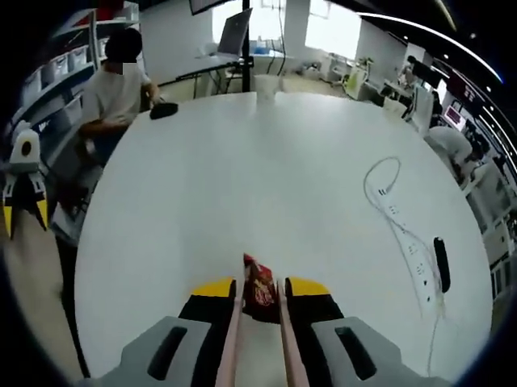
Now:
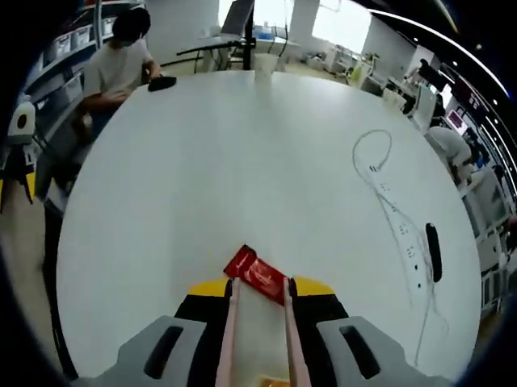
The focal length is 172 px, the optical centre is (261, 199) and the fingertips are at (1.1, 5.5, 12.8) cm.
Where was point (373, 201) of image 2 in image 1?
[382, 223]
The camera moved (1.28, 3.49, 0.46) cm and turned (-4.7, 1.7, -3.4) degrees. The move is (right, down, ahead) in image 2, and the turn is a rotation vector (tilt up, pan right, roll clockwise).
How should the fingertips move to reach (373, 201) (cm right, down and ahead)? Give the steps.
In image 1: (382, 223)
Lens distortion: too large to triangulate
Depth by eye ~ 23.2 cm
Right of the camera ~ 17.9 cm
Down from the camera ~ 0.2 cm
From the fingertips = (right, down, depth) - fingertips = (17.9, 0.2, 23.2) - (1.1, 5.5, 12.8) = (16.8, -5.3, 10.4) cm
Between the fingers? no
